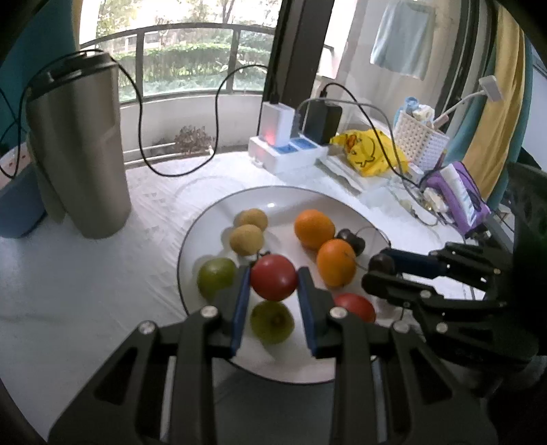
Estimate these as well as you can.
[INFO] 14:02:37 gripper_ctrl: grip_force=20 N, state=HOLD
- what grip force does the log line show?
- The log shows a grip force of 20 N.
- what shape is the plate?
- Round
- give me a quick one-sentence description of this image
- A black gripper holds a small red round object over a plate of assorted fruit on a white surface, with a metal canister, cables and a window behind.
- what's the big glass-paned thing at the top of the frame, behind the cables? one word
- Window
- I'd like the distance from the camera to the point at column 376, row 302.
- 0.150 meters.
